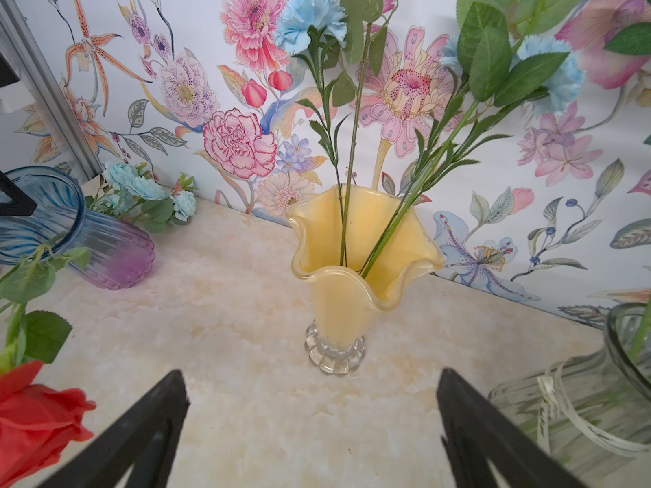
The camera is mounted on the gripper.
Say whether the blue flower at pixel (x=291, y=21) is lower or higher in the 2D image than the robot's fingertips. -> higher
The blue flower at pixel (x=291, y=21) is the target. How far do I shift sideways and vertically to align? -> left by 0.021 metres; up by 0.140 metres
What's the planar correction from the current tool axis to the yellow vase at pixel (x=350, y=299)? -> right by 0.033 metres; down by 0.064 metres
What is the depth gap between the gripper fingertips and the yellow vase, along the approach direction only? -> approximately 0.125 metres
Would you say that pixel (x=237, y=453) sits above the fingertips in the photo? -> no
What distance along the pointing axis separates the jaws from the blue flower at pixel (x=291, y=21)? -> approximately 0.247 metres
